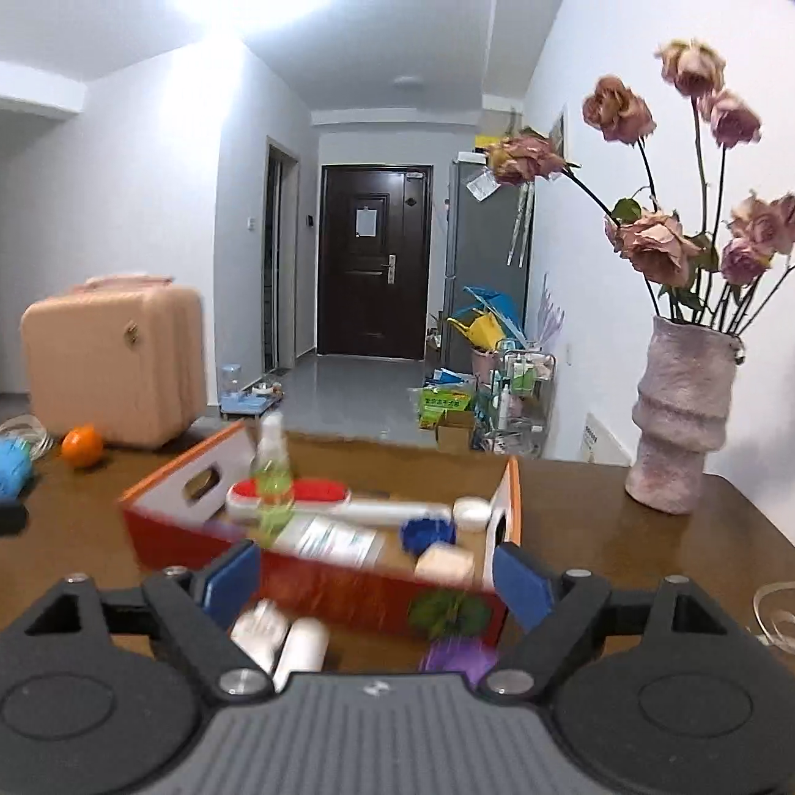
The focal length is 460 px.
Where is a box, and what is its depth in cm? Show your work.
Pixel: (454, 432)
Endpoints: (435, 431), (473, 431)
Size in pixels = 473 - 435 = 38 px
Physical size ≈ 18.3 cm
Depth = focal length * physical size / size in pixels = 460 * 18.3 / 38 = 221.5 cm
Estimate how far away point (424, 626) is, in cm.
30.1
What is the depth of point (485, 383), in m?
2.569
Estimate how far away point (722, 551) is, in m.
0.412
